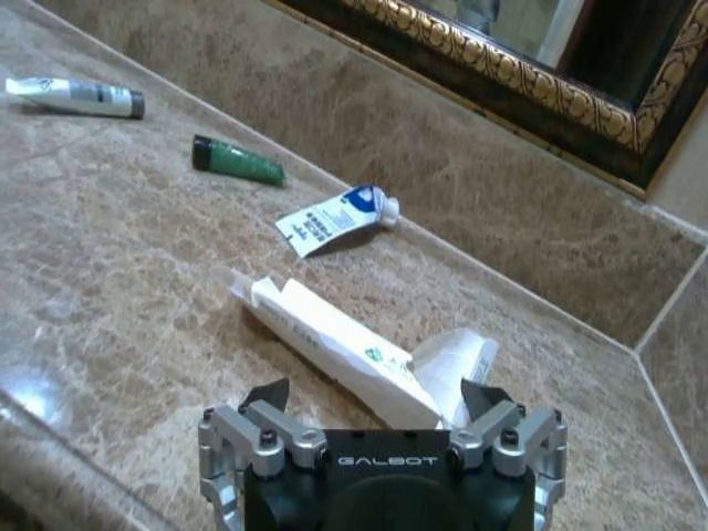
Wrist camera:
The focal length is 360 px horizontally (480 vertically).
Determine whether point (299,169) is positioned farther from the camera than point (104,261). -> Yes
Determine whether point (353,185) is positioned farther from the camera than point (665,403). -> Yes
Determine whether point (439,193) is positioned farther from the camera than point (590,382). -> Yes
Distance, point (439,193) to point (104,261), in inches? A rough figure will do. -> 14 inches
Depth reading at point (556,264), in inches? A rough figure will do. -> 16 inches
